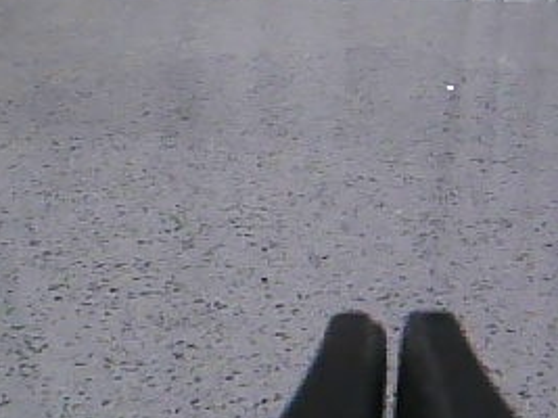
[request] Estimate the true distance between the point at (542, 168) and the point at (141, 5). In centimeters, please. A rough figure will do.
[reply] 36 cm
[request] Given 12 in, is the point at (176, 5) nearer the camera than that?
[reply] No
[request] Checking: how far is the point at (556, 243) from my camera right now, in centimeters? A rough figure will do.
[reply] 37 cm
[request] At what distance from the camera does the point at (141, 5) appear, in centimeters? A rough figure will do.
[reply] 70 cm
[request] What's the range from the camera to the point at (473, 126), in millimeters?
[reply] 486 mm
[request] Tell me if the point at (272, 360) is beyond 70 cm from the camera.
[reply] No
